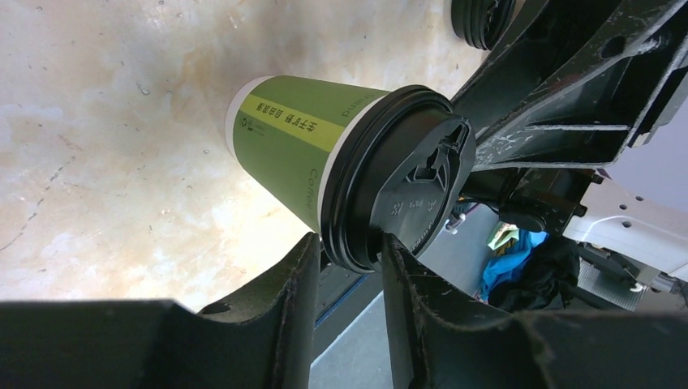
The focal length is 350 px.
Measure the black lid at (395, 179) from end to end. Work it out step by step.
True span ~ 8.2 cm
Edge pixels: (350, 268), (439, 94)
Span in the image = sqrt((439 - 350)**2 + (268 - 94)**2) = 195 px
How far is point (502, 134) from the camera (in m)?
0.17
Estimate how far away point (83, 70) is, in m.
0.15
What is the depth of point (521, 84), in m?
0.20
